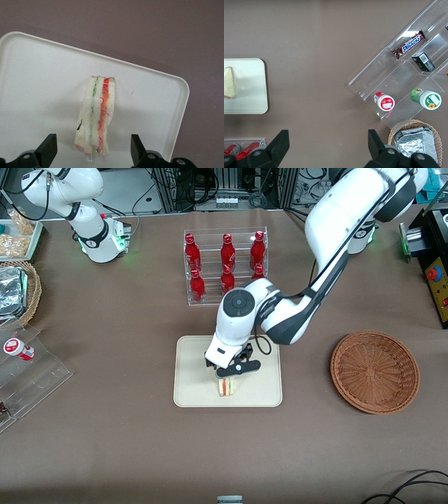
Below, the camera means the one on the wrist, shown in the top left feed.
The gripper's remaining advance to be level with the cream tray at pixel x=33, y=85 is 4.7 inches.
The distance between the camera and the sandwich at pixel x=96, y=115 comes out to 8.4 inches.
For the arm to point straight at the cream tray at pixel x=33, y=85, its up/down shift in the gripper's own frame is 1.8 inches up.
